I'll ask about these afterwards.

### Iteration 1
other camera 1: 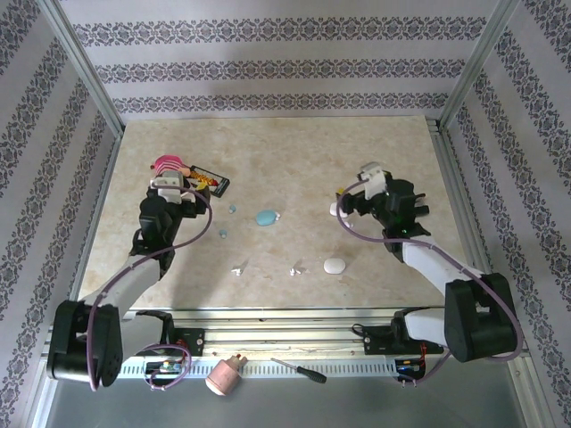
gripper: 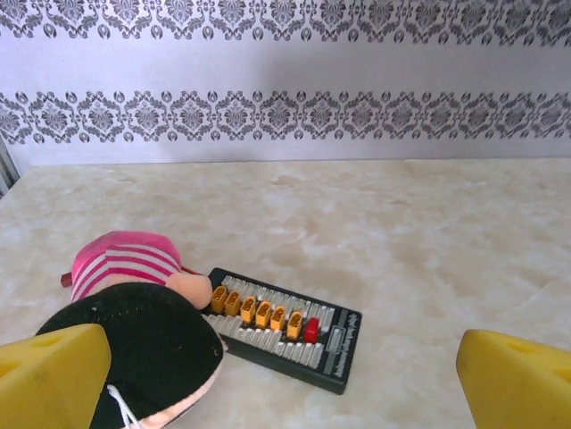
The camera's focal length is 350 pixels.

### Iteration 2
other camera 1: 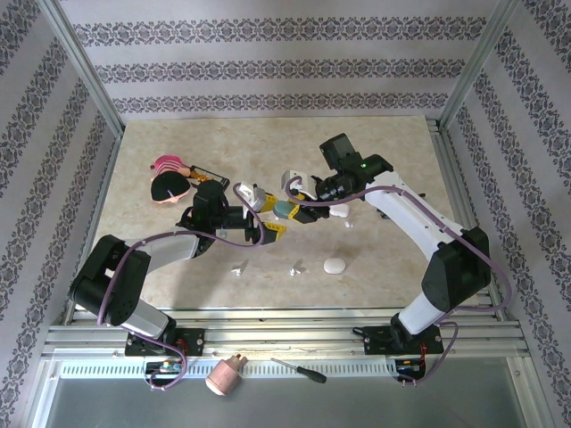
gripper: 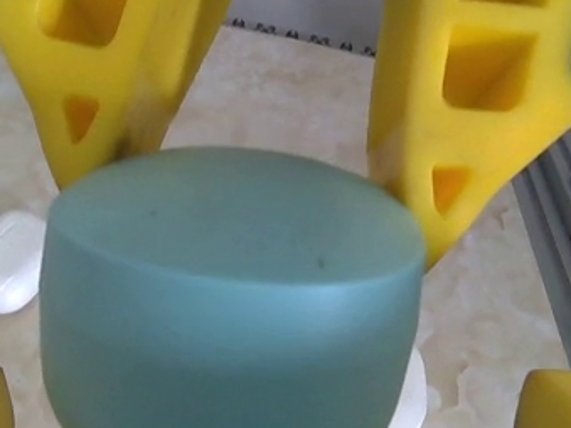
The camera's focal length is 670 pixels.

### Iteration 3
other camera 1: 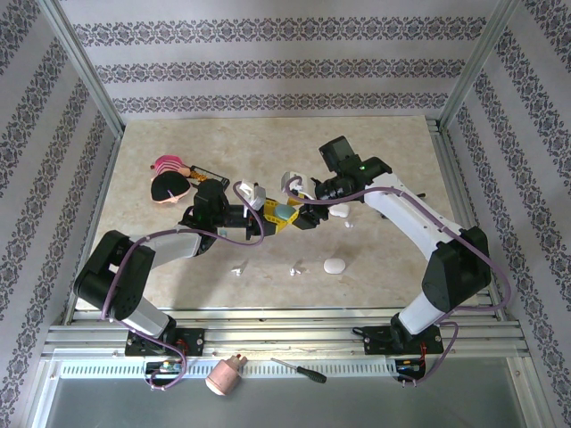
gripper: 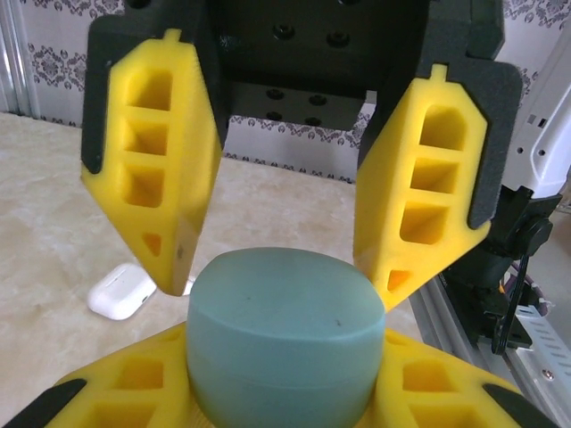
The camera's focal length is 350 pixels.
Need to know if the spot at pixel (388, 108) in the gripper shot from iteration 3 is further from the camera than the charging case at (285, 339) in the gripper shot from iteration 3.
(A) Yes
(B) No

A

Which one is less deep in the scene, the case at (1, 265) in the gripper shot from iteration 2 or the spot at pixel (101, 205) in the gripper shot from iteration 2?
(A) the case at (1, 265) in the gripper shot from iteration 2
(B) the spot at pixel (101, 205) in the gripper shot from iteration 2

B

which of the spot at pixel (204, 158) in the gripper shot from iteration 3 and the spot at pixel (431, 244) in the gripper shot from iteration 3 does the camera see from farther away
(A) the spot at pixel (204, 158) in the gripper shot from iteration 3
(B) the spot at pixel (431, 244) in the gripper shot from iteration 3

A

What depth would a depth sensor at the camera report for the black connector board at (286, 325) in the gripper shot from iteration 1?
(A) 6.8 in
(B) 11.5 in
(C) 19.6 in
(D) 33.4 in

B

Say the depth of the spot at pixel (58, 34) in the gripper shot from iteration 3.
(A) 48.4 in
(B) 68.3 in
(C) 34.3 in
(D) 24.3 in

D

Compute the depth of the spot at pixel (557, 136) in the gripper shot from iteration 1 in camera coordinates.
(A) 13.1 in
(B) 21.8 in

B

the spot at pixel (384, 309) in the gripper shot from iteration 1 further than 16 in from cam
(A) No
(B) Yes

A

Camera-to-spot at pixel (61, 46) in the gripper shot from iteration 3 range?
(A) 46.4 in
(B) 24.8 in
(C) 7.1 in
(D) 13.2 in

B

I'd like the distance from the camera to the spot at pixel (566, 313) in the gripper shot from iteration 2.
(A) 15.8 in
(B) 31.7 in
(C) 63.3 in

A

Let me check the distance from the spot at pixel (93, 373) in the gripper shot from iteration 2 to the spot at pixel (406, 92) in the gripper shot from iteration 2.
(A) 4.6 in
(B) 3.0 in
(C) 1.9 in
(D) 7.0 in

C

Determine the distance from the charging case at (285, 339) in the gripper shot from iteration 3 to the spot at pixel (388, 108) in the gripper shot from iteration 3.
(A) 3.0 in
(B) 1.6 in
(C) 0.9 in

A

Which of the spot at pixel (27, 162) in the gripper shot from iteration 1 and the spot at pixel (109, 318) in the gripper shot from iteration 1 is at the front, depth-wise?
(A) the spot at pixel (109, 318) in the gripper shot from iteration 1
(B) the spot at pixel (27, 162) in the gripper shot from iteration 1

A

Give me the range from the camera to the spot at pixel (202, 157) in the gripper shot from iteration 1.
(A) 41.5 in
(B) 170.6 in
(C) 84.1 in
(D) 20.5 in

D

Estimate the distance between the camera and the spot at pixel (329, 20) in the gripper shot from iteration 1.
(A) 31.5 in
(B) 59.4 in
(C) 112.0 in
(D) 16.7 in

D

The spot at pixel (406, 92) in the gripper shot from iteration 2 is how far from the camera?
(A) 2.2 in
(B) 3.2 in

B

